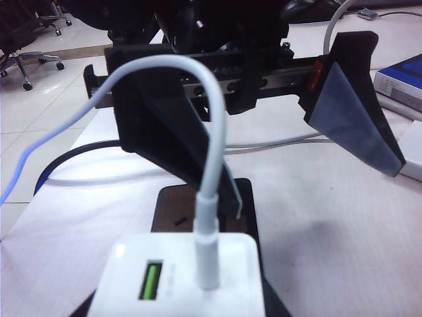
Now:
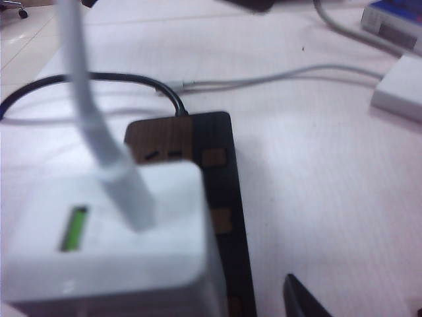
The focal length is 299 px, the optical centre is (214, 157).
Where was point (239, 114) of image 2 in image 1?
[258, 176]
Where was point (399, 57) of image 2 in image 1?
[411, 121]
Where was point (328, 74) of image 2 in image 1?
hidden
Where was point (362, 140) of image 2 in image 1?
[378, 204]
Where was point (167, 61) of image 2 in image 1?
hidden
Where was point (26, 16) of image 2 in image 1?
[63, 68]
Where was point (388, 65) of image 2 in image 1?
[401, 128]
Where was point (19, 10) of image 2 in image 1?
[57, 63]
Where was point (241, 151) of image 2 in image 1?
[261, 213]
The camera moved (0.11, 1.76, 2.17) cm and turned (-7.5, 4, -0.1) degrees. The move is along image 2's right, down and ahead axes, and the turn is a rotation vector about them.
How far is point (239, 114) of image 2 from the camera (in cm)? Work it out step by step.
Same point in image 1: (258, 176)
Lens distortion: small
Without the rotation = (258, 176) rotated by (7.5, -4, 0.1) degrees = (237, 137)
Parallax in y = 137 - 114 = 23 px
Pixels from centre = 137 - 157 = -20 px
Depth = (focal length * move down - pixels from centre * move ahead) / parallax = (299 * 1.76 - (-20) * 2.17) / 23 = (526.24 - (-43.4)) / 23 = 569.64 / 23 = 24.8 cm
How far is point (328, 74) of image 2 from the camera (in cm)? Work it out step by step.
Same point in image 1: hidden, so can't triangulate
Depth by eye: about 27.4 cm
